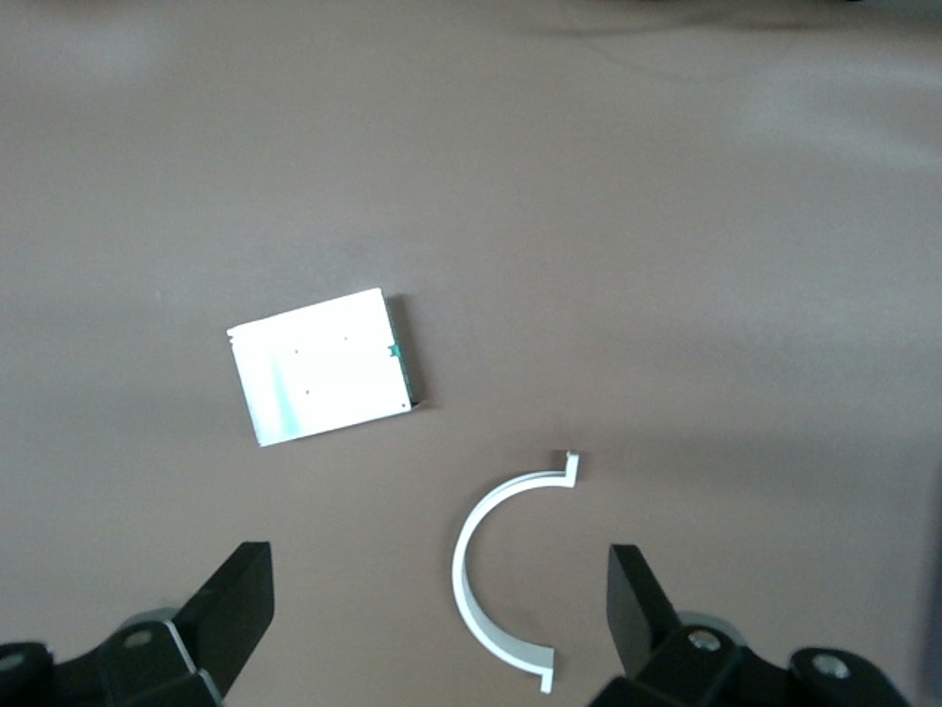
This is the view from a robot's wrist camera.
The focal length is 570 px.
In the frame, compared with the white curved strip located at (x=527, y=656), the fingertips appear higher.
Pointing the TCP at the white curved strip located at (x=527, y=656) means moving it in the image down.
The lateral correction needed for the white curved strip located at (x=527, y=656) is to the right.
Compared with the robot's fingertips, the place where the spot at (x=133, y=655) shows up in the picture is lower.
